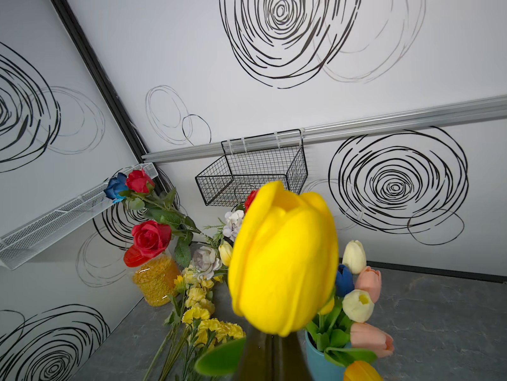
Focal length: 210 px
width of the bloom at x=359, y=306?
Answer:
3.7 centimeters.
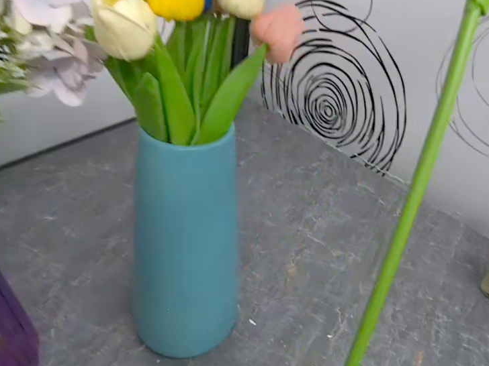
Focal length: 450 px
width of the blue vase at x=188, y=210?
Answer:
8.2 centimeters.
